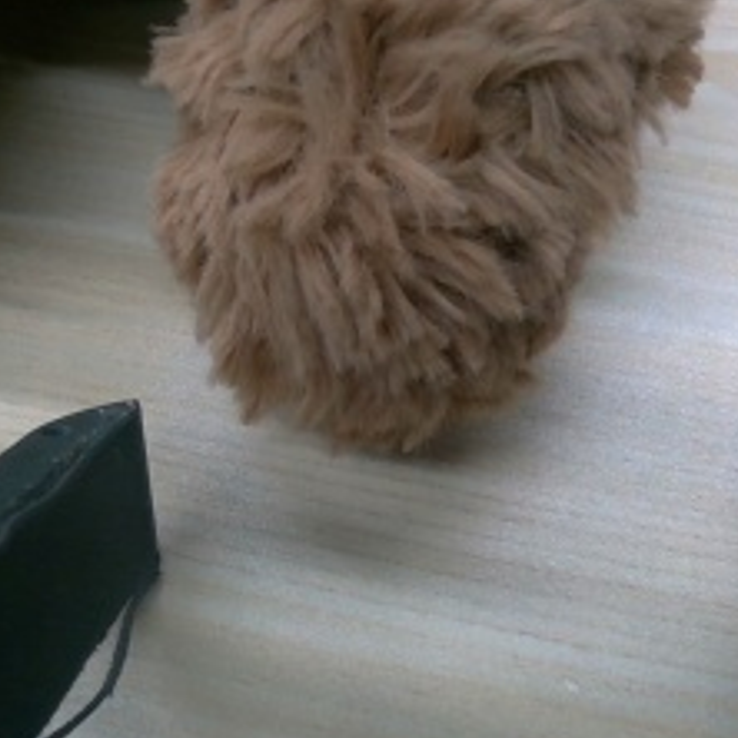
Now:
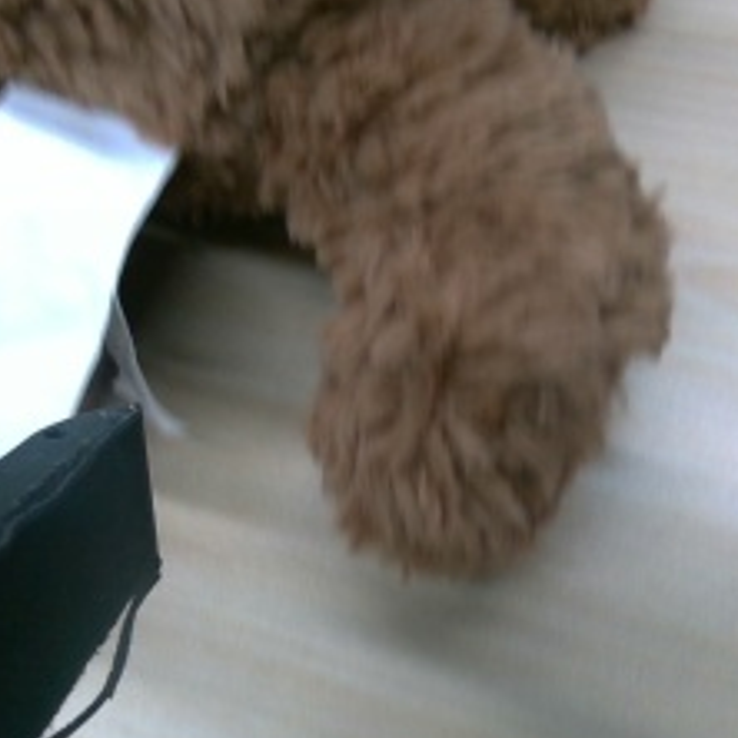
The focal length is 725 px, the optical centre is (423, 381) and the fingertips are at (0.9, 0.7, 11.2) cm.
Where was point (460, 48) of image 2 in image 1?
out of view
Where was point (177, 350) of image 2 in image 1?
out of view
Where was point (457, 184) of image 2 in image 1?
out of view
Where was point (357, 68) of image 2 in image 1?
out of view
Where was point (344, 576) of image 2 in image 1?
[238, 452]
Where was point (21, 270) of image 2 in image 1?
out of view
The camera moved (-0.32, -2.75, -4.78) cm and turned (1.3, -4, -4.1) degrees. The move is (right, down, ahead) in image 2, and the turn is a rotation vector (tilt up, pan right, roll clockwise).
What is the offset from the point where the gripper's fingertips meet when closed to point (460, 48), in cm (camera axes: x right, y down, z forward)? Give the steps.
Match in image 1: out of view, so can't triangulate
Depth ≈ 14.7 cm
Right of the camera = (x - centre x) * depth / focal length = (460 - 423) * 14.7 / 725 = 0.8 cm
Down from the camera = (y - centre y) * depth / focal length = (48 - 381) * 14.7 / 725 = -6.8 cm
Offset = (right, down, depth) - fingertips = (0.8, -6.8, 14.7) - (0.9, 0.7, 11.2) = (-0.1, -7.5, 3.5) cm
Would the fingertips close on that exact spot? no
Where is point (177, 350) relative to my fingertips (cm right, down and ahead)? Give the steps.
Match in image 1: out of view, so can't triangulate
Depth ≈ 18.2 cm
Right of the camera = (x - centre x) * depth / focal length = (177 - 423) * 18.2 / 725 = -6.2 cm
Down from the camera = (y - centre y) * depth / focal length = (350 - 381) * 18.2 / 725 = -0.8 cm
Offset = (right, down, depth) - fingertips = (-6.2, -0.8, 18.2) - (0.9, 0.7, 11.2) = (-7.1, -1.5, 7.0) cm
Would the fingertips close on that exact spot? no
